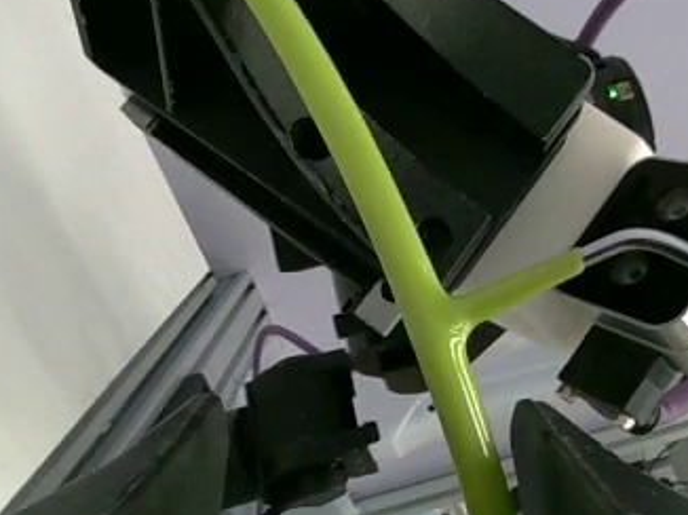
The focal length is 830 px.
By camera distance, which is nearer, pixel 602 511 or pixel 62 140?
pixel 602 511

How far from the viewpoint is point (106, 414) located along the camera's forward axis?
1.705 ft

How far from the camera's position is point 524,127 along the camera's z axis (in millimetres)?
180

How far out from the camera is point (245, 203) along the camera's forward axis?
0.696 feet

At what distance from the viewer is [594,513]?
9.4cm

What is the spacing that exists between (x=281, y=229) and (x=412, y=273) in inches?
3.58

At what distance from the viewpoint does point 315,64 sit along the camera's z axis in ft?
0.43

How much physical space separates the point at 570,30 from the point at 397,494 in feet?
1.66

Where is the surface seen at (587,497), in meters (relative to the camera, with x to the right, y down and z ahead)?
(0.030, 0.029, 0.098)

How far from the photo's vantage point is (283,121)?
0.17m

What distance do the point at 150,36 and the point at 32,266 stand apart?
0.34 metres

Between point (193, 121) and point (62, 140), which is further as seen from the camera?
point (62, 140)

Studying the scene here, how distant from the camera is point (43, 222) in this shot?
0.53 m

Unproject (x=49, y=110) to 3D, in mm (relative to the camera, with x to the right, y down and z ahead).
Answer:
(-205, -102, 593)

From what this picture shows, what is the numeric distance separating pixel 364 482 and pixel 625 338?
74.1cm

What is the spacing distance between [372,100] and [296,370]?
0.34m

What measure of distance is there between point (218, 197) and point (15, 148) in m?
0.29

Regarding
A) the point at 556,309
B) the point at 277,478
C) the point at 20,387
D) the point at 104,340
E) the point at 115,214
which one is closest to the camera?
the point at 556,309

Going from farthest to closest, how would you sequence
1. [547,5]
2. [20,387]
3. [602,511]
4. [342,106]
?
[547,5]
[20,387]
[342,106]
[602,511]

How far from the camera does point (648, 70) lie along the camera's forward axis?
0.75 m

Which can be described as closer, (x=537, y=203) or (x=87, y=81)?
(x=537, y=203)

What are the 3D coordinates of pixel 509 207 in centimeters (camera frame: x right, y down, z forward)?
(3.8, -1.1, 18.9)

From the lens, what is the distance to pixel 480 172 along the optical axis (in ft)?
0.61
